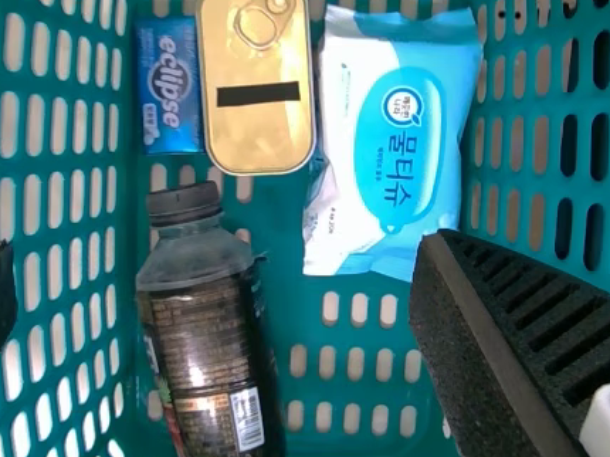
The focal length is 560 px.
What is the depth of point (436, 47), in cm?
27.9
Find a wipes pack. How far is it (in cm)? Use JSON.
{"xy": [393, 149], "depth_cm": 28.0}
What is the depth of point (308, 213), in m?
0.306
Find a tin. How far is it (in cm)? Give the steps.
Pixel: (257, 78)
Opposite edges: (200, 77), (310, 70)
Size in the image = sqrt((310 - 200)^2 + (77 - 70)^2) = 110 px
Actual size ≈ 5.7 cm
Distance = focal length * actual size / size in the image = 560 * 5.7 / 110 = 29.0 cm
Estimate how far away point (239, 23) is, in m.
0.281
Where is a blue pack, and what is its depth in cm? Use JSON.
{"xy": [168, 85], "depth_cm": 31.2}
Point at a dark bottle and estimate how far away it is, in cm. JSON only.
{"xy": [209, 348], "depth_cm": 28.2}
